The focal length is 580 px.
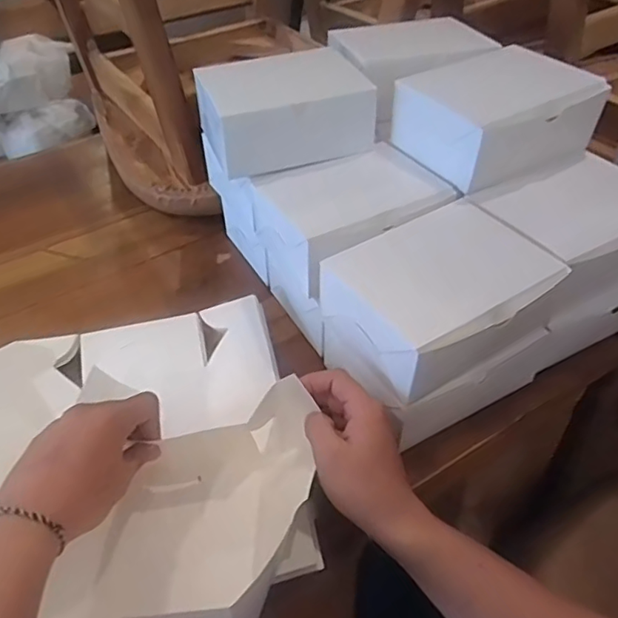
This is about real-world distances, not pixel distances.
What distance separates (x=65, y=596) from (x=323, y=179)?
438mm

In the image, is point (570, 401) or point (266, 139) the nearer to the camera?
point (266, 139)

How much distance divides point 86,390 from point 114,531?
0.398ft

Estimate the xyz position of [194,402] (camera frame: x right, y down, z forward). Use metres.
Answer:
(-0.109, 0.088, 0.541)

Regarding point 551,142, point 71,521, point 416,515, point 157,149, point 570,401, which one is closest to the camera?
point 71,521

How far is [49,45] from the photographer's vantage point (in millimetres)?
1342

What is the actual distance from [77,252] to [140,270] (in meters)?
0.094

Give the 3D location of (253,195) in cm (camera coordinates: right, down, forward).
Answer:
(-5.8, -11.7, 58.9)

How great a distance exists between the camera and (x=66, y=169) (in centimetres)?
89.3

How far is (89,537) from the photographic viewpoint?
17.77 inches

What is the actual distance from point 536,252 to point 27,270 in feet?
1.898

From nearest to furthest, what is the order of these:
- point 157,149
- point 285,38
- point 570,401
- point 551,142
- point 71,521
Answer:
point 71,521 → point 551,142 → point 570,401 → point 157,149 → point 285,38

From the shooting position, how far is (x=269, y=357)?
0.569 m

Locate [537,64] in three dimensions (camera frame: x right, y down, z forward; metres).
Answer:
(0.238, -0.255, 0.605)

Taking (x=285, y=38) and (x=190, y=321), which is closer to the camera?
(x=190, y=321)

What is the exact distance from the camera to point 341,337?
1.674 feet

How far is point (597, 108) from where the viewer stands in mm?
573

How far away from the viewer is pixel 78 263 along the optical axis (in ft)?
2.336

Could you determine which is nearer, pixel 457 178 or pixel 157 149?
pixel 457 178

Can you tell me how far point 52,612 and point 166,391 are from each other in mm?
207

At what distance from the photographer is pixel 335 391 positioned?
45.1 cm

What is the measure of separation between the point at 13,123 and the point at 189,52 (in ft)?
1.783

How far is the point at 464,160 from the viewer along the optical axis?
53.6cm
